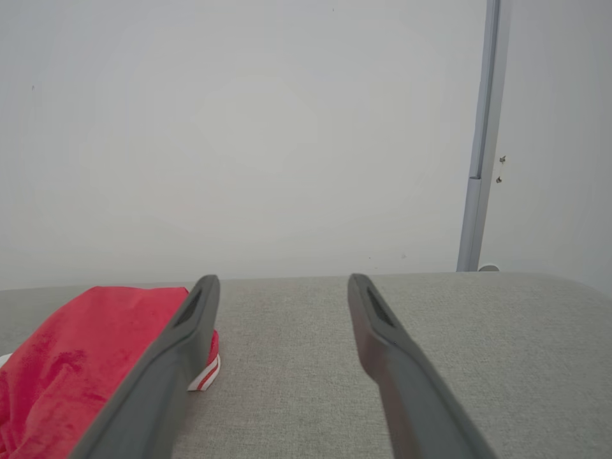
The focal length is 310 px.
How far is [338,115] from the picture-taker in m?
0.541

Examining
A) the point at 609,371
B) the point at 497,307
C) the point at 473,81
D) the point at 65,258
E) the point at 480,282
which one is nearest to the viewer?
the point at 609,371

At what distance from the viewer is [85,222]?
2.035 ft

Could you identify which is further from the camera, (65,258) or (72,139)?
(65,258)

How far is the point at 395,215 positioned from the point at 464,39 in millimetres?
294

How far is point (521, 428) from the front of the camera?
0.782 ft

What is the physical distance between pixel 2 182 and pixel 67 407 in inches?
25.93

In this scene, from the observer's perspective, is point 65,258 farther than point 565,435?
Yes

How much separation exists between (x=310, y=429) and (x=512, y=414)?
0.152m

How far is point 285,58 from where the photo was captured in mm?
509

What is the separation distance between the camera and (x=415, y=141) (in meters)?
0.556

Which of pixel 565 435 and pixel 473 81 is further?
pixel 473 81

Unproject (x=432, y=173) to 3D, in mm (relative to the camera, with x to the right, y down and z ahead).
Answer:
(219, -97, 575)

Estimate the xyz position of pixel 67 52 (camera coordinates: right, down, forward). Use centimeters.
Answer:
(-41.4, -30.8, 50.3)

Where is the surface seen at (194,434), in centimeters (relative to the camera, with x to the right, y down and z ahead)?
(-8.6, 15.9, 23.8)

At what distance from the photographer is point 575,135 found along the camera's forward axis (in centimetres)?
59.3

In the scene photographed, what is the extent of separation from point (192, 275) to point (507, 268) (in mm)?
657

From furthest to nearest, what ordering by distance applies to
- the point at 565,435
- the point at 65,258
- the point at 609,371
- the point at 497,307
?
the point at 65,258, the point at 497,307, the point at 609,371, the point at 565,435

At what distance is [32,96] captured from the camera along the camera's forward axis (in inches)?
20.85

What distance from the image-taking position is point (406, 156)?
566mm

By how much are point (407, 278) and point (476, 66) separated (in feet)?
1.135

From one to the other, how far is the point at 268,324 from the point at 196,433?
138 millimetres

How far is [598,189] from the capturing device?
0.626 m
